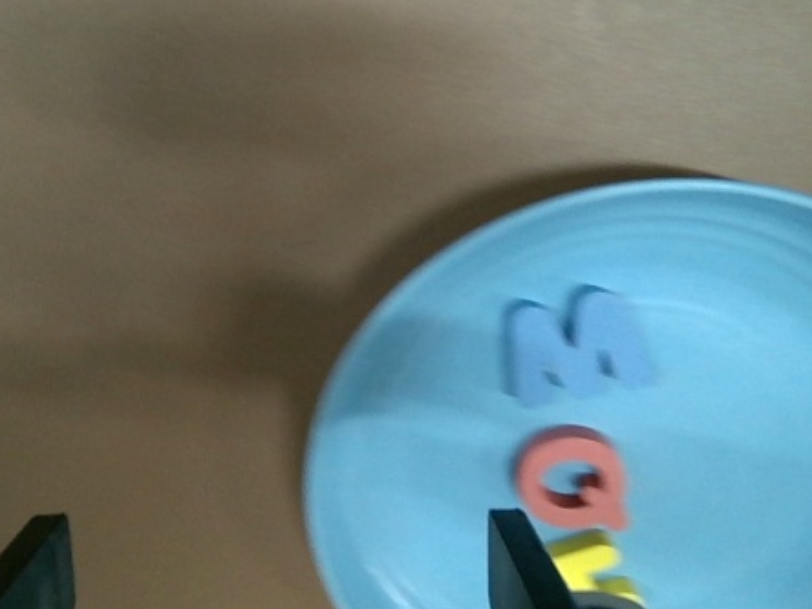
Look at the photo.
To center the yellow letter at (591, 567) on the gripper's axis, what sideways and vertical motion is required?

Right 9.6 cm, down 4.5 cm.

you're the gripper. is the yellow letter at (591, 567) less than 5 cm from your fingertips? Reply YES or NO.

NO.

